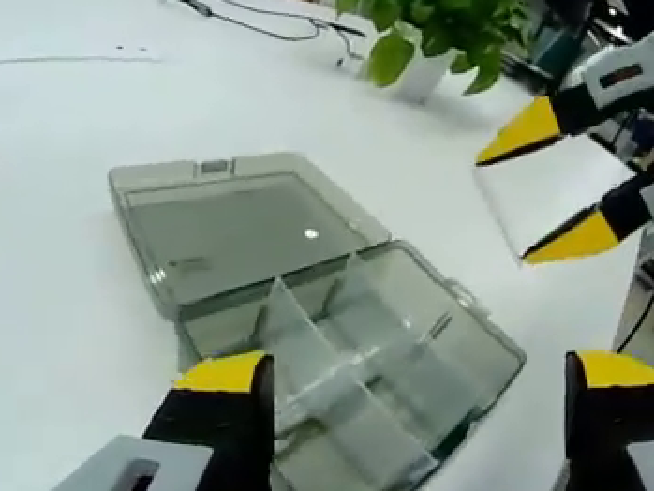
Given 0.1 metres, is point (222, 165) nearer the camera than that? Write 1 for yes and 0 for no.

0

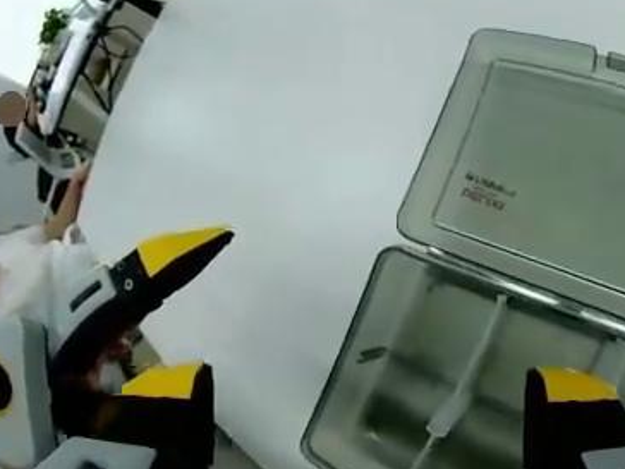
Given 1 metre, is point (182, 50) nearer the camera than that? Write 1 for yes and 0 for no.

1

